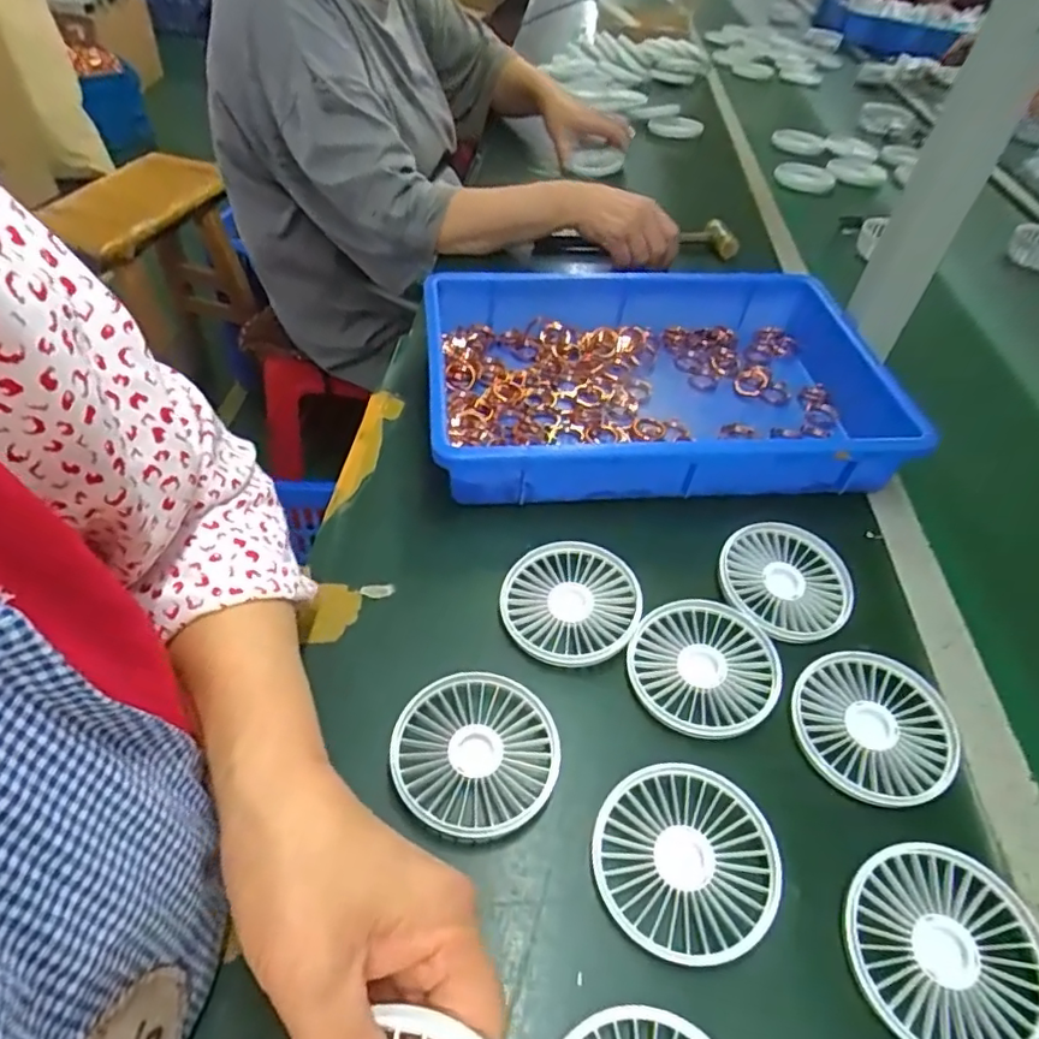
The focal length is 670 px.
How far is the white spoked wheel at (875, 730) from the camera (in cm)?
39.1
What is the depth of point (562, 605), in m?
0.428
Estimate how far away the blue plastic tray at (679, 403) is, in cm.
57.0
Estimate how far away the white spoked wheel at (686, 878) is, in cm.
33.1
